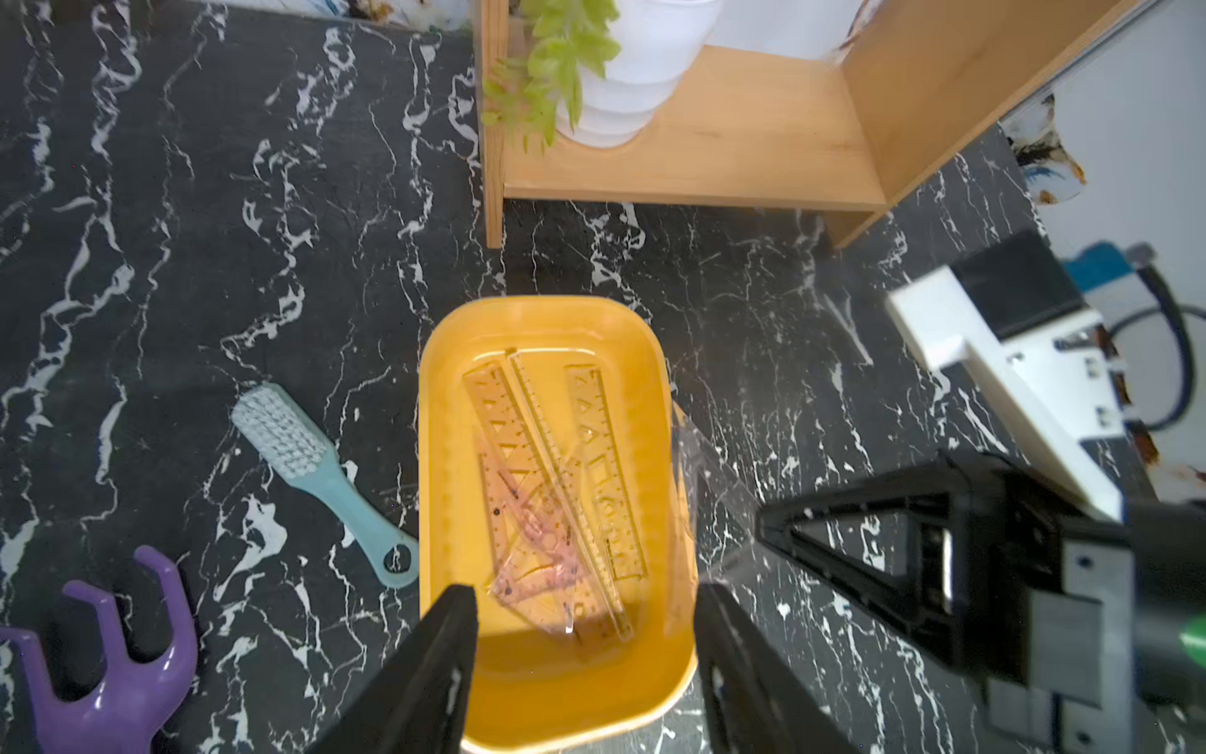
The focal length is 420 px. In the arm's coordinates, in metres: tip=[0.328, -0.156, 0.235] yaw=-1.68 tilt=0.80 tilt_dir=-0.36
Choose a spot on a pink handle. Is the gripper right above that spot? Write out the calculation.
Pink handle: at (124, 673)
Going straight down, the gripper lands at: (511, 540)
Gap right in the picture ≈ -0.212 m
Gap up in the picture ≈ -0.061 m
Picture right, in the arm's axes = (cos(yaw), sin(yaw)) = (cos(-1.68), sin(-1.68)) = (-0.109, -0.994)
Picture up, in the arm's axes = (-sin(yaw), cos(yaw)) = (0.994, -0.109)
Move = gap right × picture right + gap up × picture up = -0.212 × (-0.109, -0.994) + (-0.061) × (0.994, -0.109) = (-0.038, 0.217) m
Goal = tip + move = (0.328, -0.156) + (-0.038, 0.217) = (0.290, 0.061) m
Length of the move = √((-0.038)² + 0.217²) = 0.220 m
Lined up (within 0.02 m)? 0.220 ≥ 0.02, so no
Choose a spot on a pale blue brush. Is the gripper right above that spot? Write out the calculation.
Pale blue brush: at (312, 469)
Going straight down, the gripper lands at: (511, 540)
Gap right in the picture ≈ -0.133 m
Gap up in the picture ≈ 0.044 m
Picture right, in the arm's axes = (cos(yaw), sin(yaw)) = (cos(-1.68), sin(-1.68)) = (-0.109, -0.994)
Picture up, in the arm's axes = (-sin(yaw), cos(yaw)) = (0.994, -0.109)
Move = gap right × picture right + gap up × picture up = -0.133 × (-0.109, -0.994) + 0.044 × (0.994, -0.109) = (0.058, 0.127) m
Goal = tip + move = (0.328, -0.156) + (0.058, 0.127) = (0.386, -0.029) m
Length of the move = √(0.058² + 0.127²) = 0.140 m
Lined up (within 0.02 m)? 0.140 ≥ 0.02, so no
